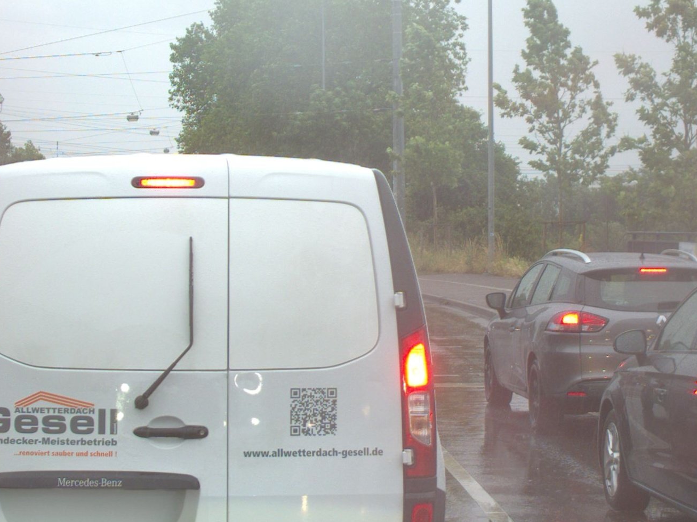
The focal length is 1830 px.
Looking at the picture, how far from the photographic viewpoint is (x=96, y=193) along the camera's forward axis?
5.86m

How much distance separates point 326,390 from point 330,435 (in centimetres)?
15

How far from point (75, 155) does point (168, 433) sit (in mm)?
922

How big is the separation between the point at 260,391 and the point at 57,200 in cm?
89

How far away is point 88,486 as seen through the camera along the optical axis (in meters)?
5.73

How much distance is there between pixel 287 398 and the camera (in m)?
5.79

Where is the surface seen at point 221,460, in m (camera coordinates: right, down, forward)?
(-0.40, 0.63, 5.75)

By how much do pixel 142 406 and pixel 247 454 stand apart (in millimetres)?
362

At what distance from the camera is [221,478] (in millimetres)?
5770

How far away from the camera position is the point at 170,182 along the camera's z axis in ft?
19.1

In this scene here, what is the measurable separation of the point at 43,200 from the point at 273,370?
0.92 meters

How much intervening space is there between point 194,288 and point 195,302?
5 centimetres

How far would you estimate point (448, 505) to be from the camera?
231 inches

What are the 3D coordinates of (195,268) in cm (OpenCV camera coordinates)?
(-48, 2, 577)

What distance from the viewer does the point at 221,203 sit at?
582 cm

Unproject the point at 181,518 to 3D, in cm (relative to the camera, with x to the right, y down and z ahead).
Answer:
(-52, 80, 571)

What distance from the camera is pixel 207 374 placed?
575cm

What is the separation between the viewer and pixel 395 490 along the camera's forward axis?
19.1 ft
